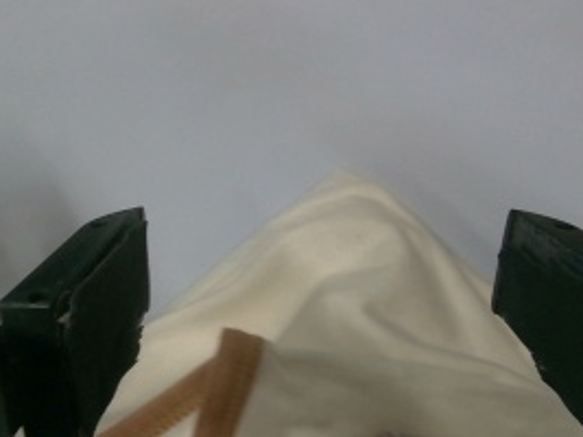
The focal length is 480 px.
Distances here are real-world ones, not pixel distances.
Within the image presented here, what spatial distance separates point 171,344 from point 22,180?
0.453ft

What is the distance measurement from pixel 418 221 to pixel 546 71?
102 millimetres

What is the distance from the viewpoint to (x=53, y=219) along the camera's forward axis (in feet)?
0.760

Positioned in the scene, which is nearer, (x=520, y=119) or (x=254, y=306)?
(x=254, y=306)

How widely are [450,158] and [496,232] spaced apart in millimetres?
39

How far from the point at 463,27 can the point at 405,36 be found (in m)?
0.030

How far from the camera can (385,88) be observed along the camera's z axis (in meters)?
0.236

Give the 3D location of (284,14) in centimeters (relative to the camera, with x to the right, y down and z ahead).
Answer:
(-0.4, -12.3, 28.4)

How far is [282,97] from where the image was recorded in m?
0.247

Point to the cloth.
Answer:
(359,278)

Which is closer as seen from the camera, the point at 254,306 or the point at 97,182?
the point at 254,306

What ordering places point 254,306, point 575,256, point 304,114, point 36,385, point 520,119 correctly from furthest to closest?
point 304,114 → point 520,119 → point 254,306 → point 575,256 → point 36,385

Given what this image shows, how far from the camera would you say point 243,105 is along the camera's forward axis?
249 millimetres

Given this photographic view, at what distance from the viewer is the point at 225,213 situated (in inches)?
8.44

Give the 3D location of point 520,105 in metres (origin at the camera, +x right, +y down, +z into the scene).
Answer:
(0.102, -0.050, 0.214)

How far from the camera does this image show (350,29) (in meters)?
0.265

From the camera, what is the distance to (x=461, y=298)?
172mm

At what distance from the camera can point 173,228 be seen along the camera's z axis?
0.215m
